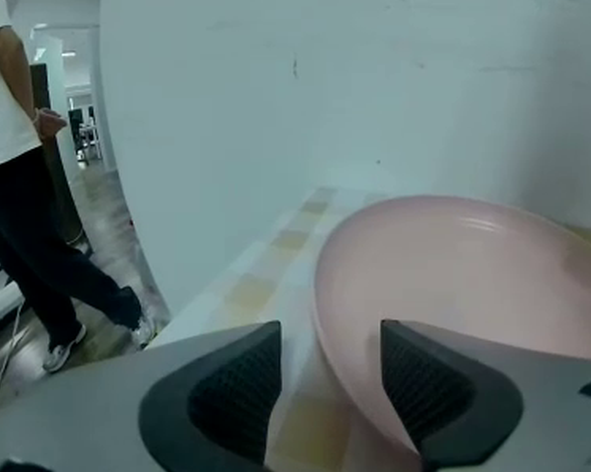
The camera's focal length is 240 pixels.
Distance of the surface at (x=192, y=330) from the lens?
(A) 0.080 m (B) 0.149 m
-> (B)
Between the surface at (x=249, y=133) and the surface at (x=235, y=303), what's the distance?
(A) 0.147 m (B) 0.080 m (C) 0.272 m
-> (C)
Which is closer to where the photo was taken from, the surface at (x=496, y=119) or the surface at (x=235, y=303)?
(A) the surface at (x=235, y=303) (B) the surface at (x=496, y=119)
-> (A)
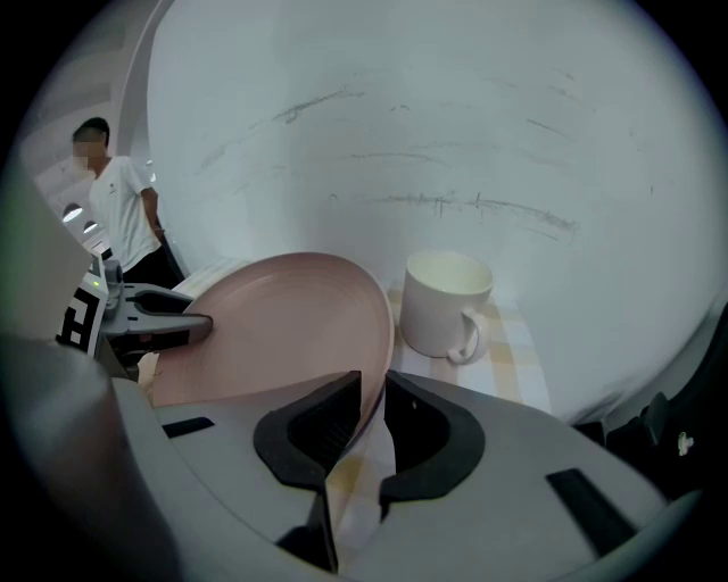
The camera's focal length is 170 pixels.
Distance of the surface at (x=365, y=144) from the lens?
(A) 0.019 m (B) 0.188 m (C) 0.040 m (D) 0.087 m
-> (B)
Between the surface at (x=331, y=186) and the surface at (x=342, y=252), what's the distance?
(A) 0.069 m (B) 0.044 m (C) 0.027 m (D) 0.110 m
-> (D)
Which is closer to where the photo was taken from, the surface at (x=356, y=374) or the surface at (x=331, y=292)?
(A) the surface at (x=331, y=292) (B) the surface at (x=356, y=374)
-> (B)
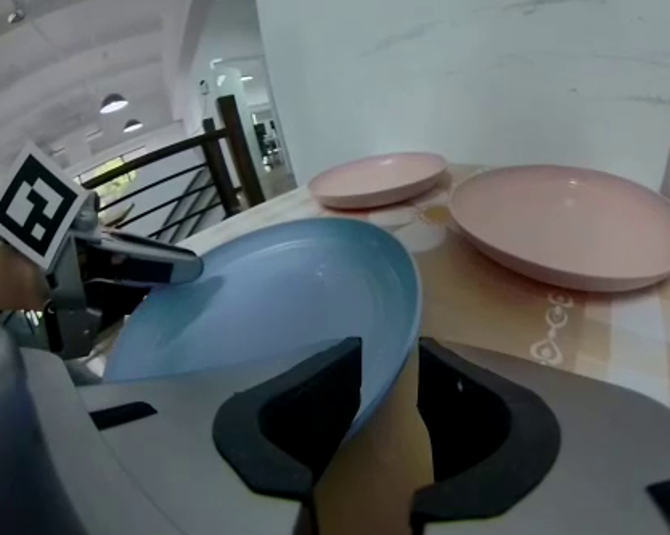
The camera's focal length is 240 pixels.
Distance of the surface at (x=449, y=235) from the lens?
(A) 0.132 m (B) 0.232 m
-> (B)
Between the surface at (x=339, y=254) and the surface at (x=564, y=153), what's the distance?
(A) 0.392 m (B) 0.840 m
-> (A)
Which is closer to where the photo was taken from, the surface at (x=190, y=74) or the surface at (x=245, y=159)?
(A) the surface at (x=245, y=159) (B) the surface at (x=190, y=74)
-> (A)
